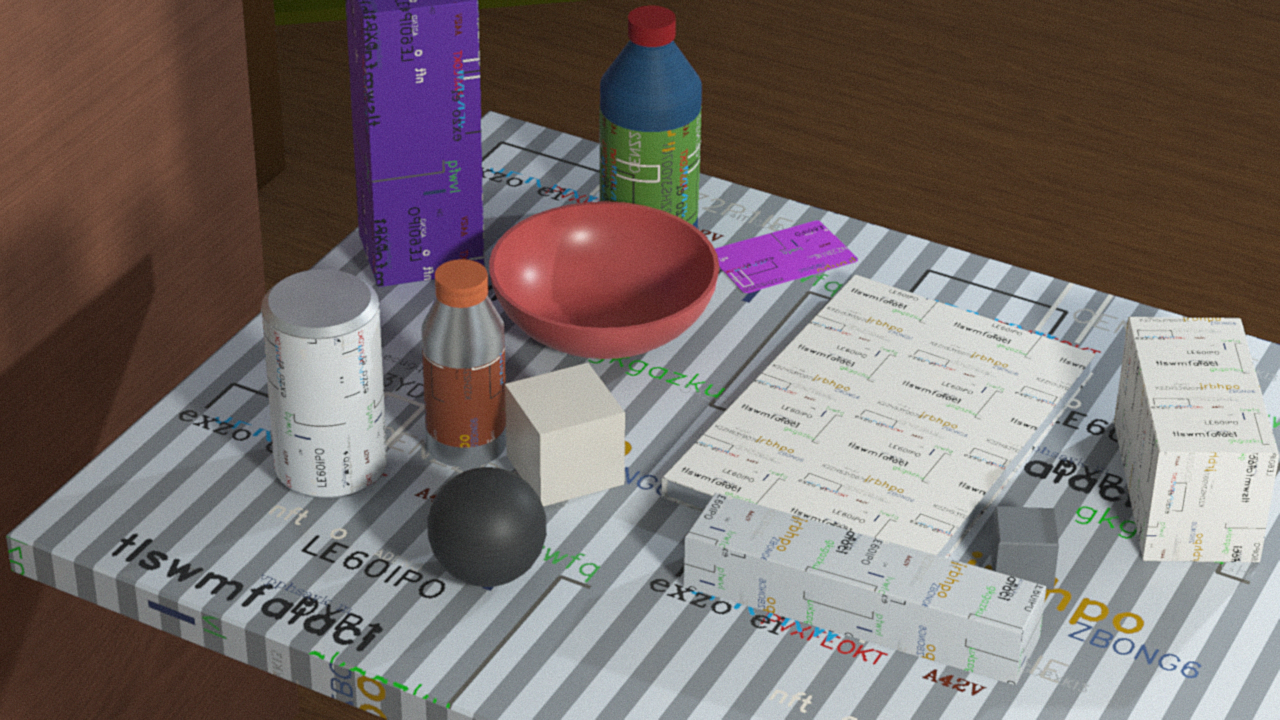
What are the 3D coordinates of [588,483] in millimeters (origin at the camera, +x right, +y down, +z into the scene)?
(-30, 72, 1663)

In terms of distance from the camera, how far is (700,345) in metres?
1.79

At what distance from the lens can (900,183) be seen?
321.9 cm

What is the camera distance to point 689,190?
185.3cm

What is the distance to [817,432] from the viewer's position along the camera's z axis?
5.551 ft

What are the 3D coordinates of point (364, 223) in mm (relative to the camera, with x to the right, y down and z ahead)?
(-179, -89, 1851)

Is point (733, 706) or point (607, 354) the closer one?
point (733, 706)

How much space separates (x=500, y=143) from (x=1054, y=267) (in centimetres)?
123.3

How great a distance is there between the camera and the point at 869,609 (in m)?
1.55

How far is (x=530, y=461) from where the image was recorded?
165.5cm

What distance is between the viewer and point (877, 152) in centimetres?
327.2

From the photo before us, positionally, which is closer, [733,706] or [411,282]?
[733,706]

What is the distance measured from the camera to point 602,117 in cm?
183.0

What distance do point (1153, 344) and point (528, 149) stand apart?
0.51 meters

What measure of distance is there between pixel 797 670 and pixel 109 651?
0.81 metres

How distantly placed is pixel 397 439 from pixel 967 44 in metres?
1.90

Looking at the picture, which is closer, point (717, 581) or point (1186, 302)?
point (717, 581)
